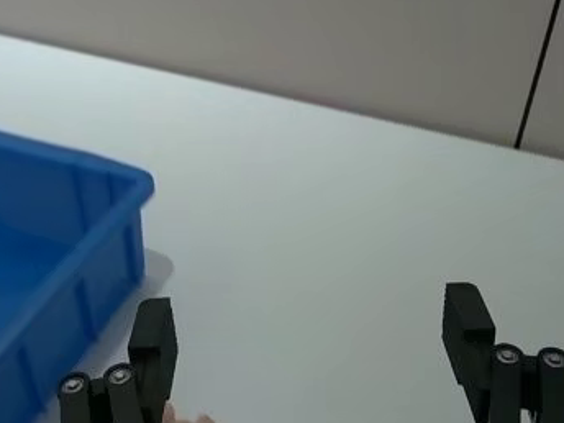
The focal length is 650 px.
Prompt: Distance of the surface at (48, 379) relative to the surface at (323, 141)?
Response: About 29 cm, straight-line.

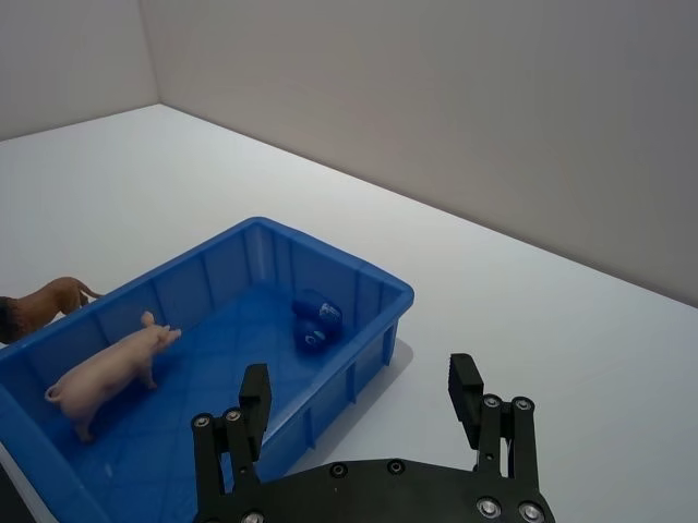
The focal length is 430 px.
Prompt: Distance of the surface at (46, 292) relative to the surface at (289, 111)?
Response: About 45 cm, straight-line.

